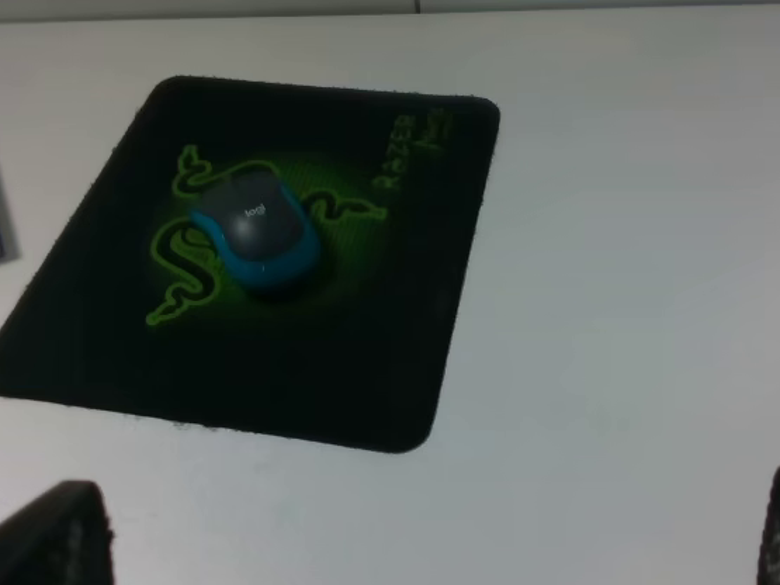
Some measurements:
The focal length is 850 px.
Question: how far left-right is the mouse at (x=252, y=235) relative to the hand
(in m)
Answer: 0.076 meters to the left.

Question: What's the forward offset of the mouse at (x=252, y=235) from the fingertips along the tool axis (m)?
Answer: Approx. 0.348 meters.

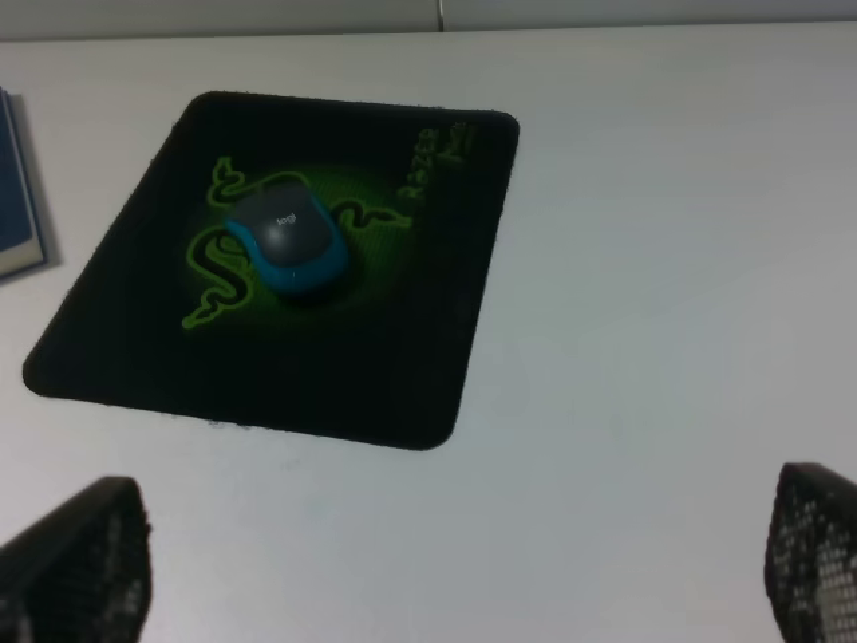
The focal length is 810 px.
Question: how far left-right is the mouse at (x=288, y=241) relative to the hand
(in m)
Answer: 0.073 meters to the left.

Question: What's the forward offset of the mouse at (x=288, y=241) from the fingertips along the tool axis (m)?
Answer: Approx. 0.349 meters.

